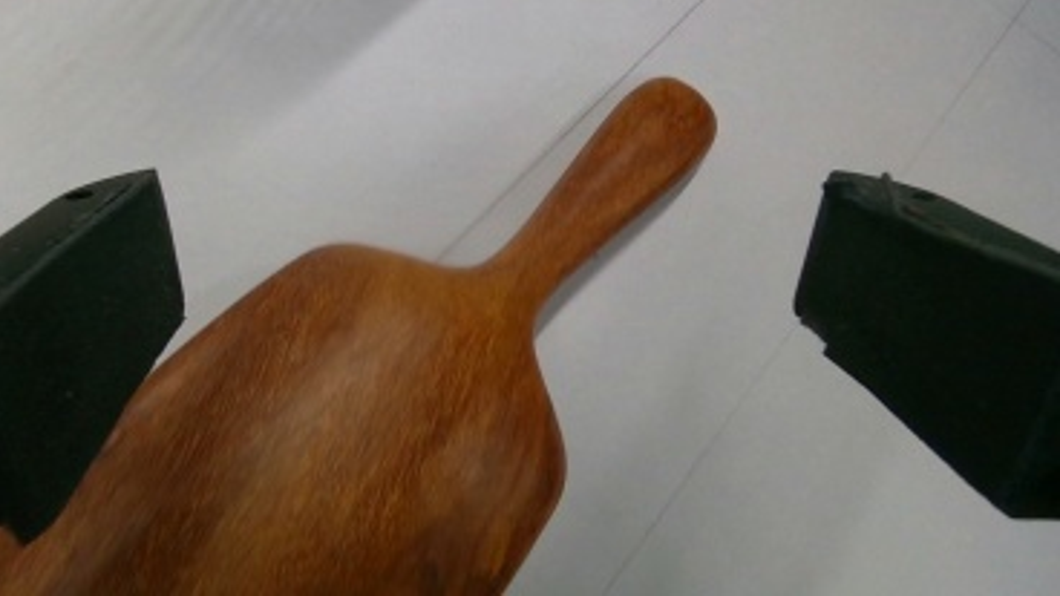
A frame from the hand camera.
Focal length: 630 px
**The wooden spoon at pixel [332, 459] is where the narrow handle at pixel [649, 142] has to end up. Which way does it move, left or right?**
left

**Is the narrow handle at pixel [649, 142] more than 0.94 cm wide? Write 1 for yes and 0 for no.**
1

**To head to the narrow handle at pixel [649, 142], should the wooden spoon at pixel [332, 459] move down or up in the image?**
up

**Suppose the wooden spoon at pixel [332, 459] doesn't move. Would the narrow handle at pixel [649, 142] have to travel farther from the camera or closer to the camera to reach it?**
closer

